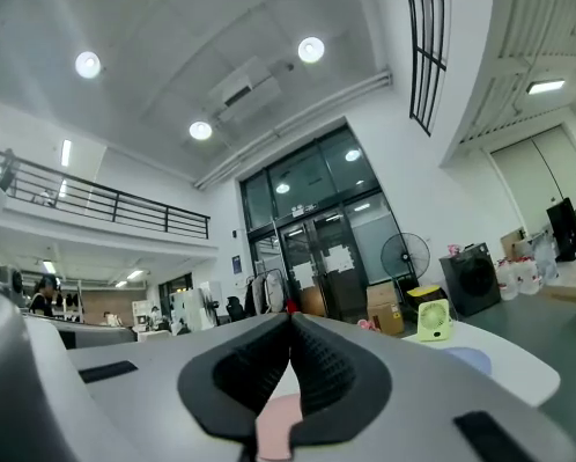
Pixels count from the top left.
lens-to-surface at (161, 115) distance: 3.9 metres
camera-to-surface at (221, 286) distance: 5.0 metres
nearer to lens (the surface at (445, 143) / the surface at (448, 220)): The surface at (445, 143)
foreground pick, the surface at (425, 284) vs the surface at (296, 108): The surface at (425, 284)
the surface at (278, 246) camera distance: 4.7 metres
